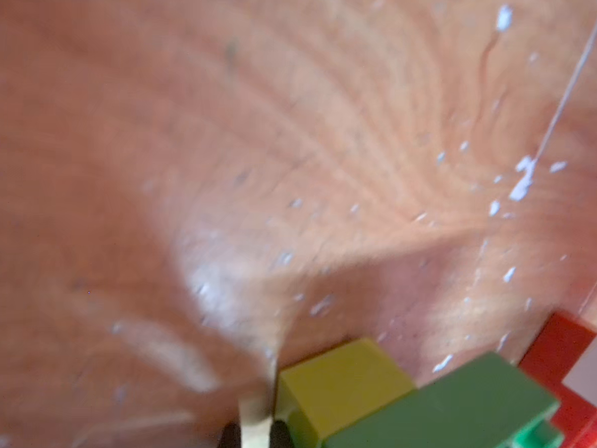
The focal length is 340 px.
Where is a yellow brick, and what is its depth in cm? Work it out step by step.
Location: (342, 384)
Endpoints: (288, 428), (382, 351)
Apparent size = sqrt((382 - 288)**2 + (428 - 351)**2) = 122 px
Physical size ~ 3.4 cm
Distance from the camera = focal length * physical size / apparent size = 340 * 3.4 / 122 = 9.5 cm
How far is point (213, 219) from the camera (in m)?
0.063
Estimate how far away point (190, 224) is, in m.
0.062
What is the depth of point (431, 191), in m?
0.091
